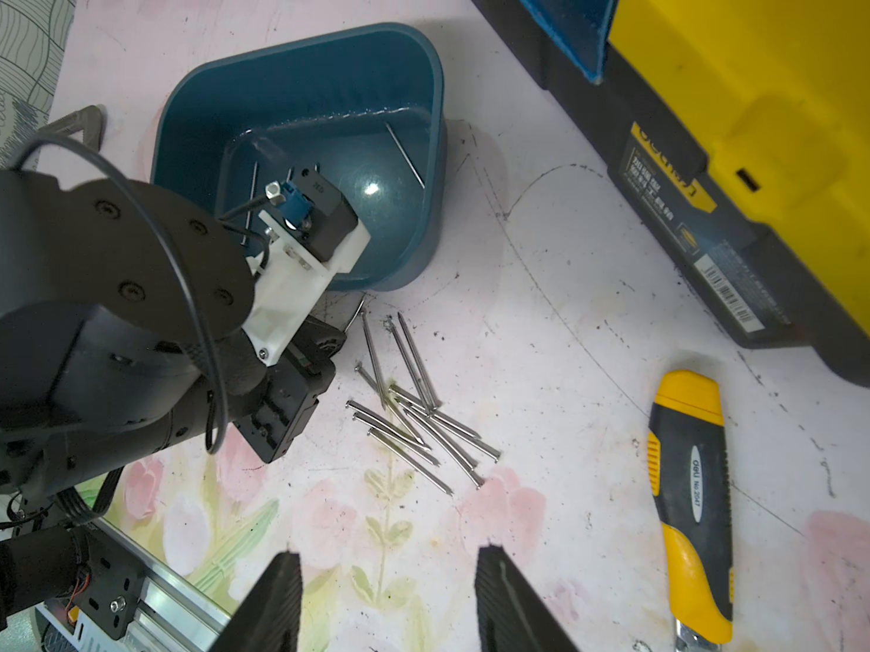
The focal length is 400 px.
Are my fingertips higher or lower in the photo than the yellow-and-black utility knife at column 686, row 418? lower
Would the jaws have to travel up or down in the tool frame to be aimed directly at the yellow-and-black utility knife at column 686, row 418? down
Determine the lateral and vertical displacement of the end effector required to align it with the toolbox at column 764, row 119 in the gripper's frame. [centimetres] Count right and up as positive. (10.5, 9.1)
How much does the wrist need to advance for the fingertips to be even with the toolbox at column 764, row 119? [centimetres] 6.3
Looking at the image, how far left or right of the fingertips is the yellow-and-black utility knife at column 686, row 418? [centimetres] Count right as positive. 16.4
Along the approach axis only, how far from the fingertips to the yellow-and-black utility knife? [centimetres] 11.6
